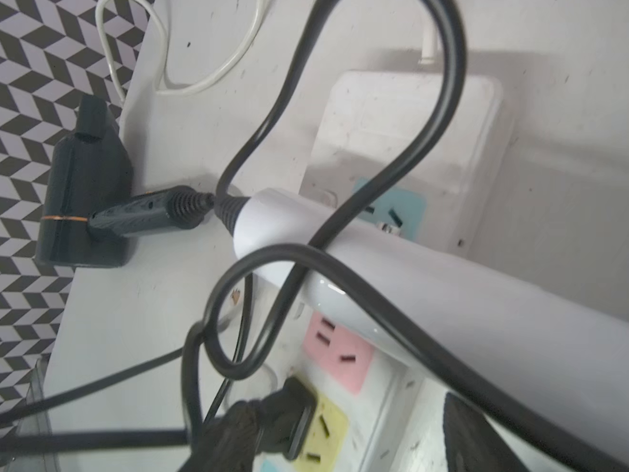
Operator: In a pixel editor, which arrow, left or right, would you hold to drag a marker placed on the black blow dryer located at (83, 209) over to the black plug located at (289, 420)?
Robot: Right.
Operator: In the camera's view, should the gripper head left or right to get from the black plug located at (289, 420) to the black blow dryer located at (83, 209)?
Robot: Left.
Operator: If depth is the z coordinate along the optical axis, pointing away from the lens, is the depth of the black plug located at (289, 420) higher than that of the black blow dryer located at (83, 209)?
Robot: No.
